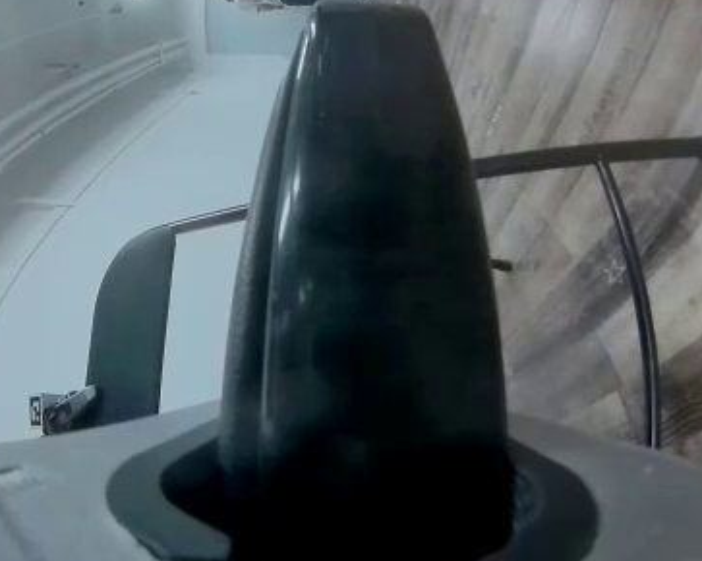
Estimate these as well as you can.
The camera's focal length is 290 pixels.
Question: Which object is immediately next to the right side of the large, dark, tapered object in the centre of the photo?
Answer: A thin black bar is next to its right side.

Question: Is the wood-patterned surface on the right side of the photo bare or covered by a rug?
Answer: Bare, with no rug.

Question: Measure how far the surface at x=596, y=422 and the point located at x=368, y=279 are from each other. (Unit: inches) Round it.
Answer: That's roughly 20 in.

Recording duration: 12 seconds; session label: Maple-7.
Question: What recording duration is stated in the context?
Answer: 12 seconds

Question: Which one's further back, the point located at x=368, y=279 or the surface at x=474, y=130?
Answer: the surface at x=474, y=130

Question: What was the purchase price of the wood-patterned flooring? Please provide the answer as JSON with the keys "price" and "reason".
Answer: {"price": null, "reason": "The price cannot be determined from the photo."}

